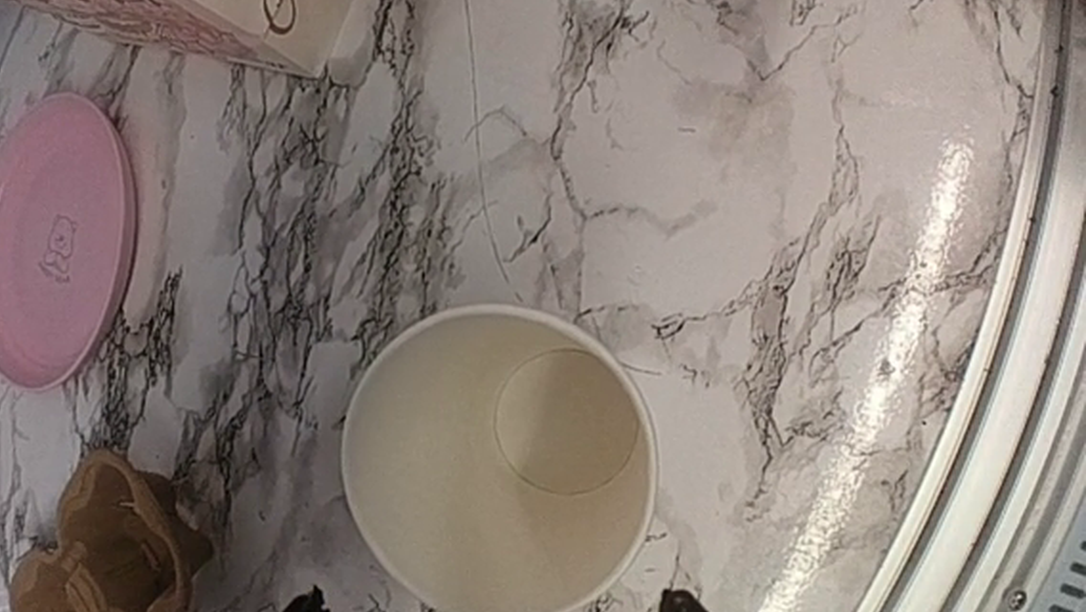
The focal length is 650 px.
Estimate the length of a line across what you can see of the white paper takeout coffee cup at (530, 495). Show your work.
True size ≈ 8.7 cm
Edge pixels: (384, 349), (615, 580)
Apparent size = √((615 − 384)² + (580 − 349)²) = 327 px
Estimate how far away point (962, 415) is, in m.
0.22
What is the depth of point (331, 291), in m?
0.31
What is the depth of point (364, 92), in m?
0.31
